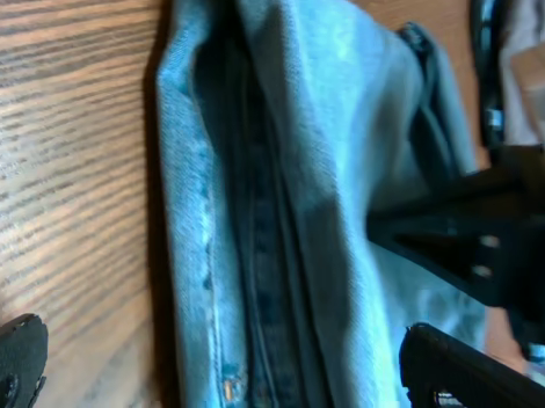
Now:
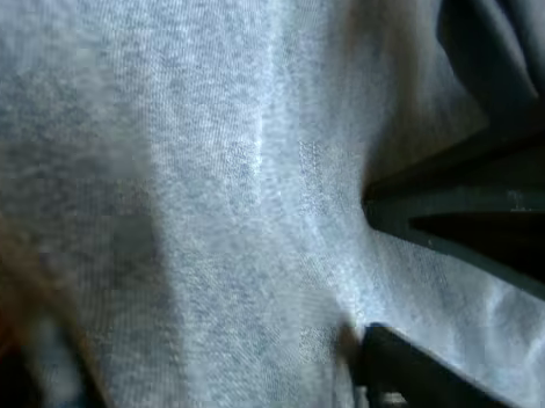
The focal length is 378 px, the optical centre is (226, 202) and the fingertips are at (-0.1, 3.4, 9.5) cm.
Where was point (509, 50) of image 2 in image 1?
[442, 154]
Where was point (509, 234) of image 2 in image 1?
[438, 247]
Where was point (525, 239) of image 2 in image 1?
[446, 250]
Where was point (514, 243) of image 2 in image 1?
[440, 251]
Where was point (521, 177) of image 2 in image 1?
[450, 210]
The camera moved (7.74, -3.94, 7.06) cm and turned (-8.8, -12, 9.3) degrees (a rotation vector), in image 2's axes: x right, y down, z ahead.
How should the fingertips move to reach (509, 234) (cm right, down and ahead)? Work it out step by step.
Same point in image 1: (438, 247)
Lens distortion: small
With the camera's turn undone = (438, 247) rotated by (8.8, 12, -9.3) degrees = (558, 144)
Disparity in y = 144 - 234 = -90 px
Pixels from centre = 144 - 202 = -58 px
Depth = (focal length × move down - pixels from centre × move ahead) / disparity = (378 × (-3.94) - (-58) × 7.06) / (-90) = (-1489.32 - (-409.48)) / (-90) = -1079.84 / (-90) = 12.0 cm
Right of the camera = (x - centre x) × depth / focal length = (509 - 226) × 12.0 / 378 = 9.0 cm
Down from the camera = (y - centre y) × depth / focal length = (234 - 202) × 12.0 / 378 = 1.0 cm
Offset = (right, down, depth) - fingertips = (9.0, 1.0, 12.0) - (-0.1, 3.4, 9.5) = (9.1, -2.4, 2.5) cm
Between the fingers? no
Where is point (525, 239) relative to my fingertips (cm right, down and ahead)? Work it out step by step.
Same point in image 1: (446, 250)
Lens distortion: small
With the camera's turn undone = (446, 250) rotated by (8.8, 12, -9.3) degrees = (569, 146)
Disparity in y = 146 - 239 = -93 px
Pixels from centre = 146 - 202 = -56 px
Depth = (focal length × move down - pixels from centre × move ahead) / disparity = (378 × (-3.94) - (-56) × 7.06) / (-93) = (-1489.32 - (-395.36)) / (-93) = -1093.96 / (-93) = 11.8 cm
Right of the camera ≈ 9.5 cm
Down from the camera ≈ 1.2 cm
Offset = (right, down, depth) - fingertips = (9.5, 1.2, 11.8) - (-0.1, 3.4, 9.5) = (9.6, -2.2, 2.3) cm
Between the fingers? no
